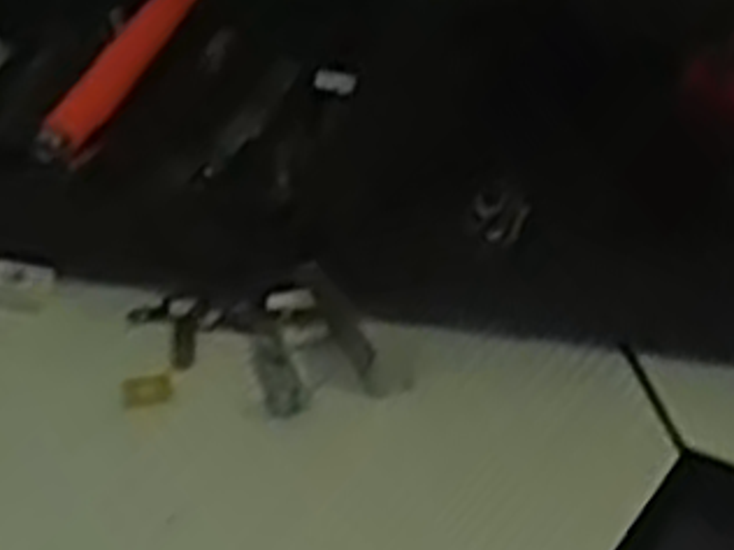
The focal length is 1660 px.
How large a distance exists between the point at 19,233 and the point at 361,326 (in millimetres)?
126

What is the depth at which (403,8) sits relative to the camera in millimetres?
658

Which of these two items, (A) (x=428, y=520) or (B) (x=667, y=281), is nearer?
(A) (x=428, y=520)

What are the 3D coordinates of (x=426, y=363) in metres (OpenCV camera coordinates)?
(0.018, 0.027, 0.507)

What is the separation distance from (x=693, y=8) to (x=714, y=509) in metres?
0.192

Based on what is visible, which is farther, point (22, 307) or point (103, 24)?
point (103, 24)

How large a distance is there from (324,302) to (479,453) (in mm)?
73

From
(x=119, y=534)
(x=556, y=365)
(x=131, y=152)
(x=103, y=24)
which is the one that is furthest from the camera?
(x=103, y=24)

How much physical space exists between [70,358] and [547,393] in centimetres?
14.5

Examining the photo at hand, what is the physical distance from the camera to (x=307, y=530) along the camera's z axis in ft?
1.532

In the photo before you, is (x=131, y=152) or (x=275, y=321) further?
(x=131, y=152)

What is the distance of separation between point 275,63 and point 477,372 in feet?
0.620

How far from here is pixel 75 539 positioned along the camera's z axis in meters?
0.457

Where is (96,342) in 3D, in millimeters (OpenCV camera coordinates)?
(-83, 21, 523)

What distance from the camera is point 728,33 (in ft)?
1.853

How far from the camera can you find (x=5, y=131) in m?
0.588

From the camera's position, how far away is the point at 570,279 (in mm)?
592

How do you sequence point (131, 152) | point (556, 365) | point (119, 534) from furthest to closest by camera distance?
1. point (131, 152)
2. point (556, 365)
3. point (119, 534)

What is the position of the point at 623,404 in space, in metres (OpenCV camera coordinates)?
(0.078, 0.040, 0.502)

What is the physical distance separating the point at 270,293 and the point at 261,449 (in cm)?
6.1

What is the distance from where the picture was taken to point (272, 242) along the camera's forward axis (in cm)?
54.4

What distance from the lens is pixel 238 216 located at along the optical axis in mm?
560

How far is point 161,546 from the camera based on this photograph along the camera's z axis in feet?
1.498
